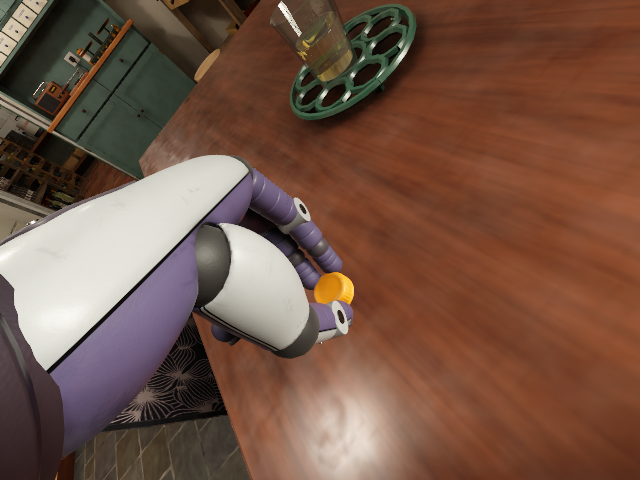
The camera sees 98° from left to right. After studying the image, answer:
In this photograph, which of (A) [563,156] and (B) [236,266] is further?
(A) [563,156]

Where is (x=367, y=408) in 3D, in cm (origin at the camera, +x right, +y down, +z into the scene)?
(3.2, 11.5, 18.9)

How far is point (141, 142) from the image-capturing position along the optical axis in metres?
2.689

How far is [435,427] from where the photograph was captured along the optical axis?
16.4cm

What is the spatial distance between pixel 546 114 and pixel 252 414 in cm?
33.1

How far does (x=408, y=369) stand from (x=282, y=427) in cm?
11.2

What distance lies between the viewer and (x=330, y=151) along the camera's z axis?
1.076ft

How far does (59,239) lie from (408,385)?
192 millimetres

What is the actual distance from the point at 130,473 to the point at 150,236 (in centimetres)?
196.1

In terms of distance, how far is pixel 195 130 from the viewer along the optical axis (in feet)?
2.087

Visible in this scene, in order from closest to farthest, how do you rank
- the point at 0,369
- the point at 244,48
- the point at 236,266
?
the point at 0,369
the point at 236,266
the point at 244,48

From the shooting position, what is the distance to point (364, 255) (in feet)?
0.793

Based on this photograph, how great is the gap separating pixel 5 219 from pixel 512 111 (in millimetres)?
4037

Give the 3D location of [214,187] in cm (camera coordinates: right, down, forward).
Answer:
(-3.6, -1.8, 9.4)

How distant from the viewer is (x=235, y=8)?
1742 mm

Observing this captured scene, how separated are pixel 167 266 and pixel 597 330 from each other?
199 mm

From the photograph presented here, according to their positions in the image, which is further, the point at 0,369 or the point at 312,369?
the point at 312,369

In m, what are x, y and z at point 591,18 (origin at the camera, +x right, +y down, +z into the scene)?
(0.210, -0.172, 0.215)

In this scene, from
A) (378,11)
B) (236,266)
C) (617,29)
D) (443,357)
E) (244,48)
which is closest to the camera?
(236,266)

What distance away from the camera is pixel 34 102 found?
2479 millimetres

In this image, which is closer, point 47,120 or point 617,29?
point 617,29

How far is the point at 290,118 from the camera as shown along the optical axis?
1.357 ft

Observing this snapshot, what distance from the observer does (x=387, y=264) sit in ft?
0.741
